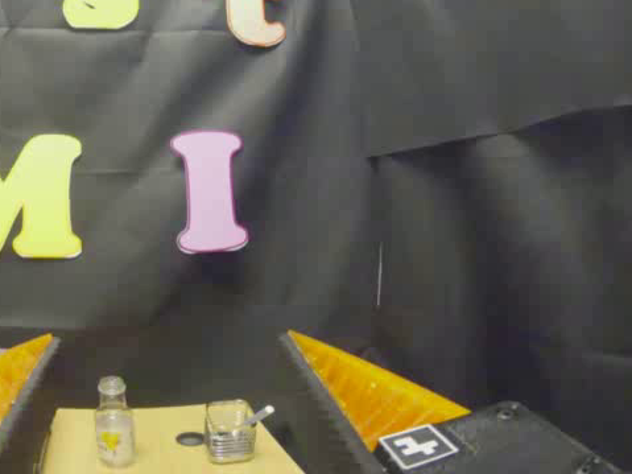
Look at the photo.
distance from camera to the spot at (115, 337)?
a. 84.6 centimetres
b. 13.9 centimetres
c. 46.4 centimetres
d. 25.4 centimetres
a.
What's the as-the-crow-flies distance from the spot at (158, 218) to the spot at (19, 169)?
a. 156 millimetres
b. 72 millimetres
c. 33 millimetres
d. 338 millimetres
d.
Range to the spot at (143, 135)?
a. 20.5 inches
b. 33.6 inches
b.
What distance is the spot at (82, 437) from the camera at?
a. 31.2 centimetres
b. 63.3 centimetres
b.
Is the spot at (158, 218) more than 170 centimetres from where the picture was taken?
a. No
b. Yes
a.
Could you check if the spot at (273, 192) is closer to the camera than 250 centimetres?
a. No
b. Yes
b.
